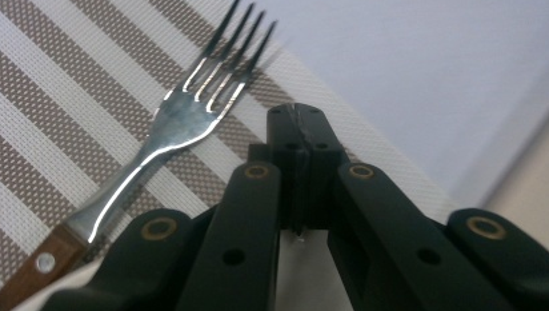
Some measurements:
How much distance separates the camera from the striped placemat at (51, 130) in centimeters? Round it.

Along the camera's viewing axis, the striped placemat at (51, 130) is 12 centimetres out.

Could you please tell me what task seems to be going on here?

Setting a table

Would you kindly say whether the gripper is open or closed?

It looks closed

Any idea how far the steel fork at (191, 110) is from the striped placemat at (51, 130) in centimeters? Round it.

The distance separating the steel fork at (191, 110) and the striped placemat at (51, 130) is roughly 6 centimetres.

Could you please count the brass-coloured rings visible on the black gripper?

There are four brass-coloured rings visible on the gripper.

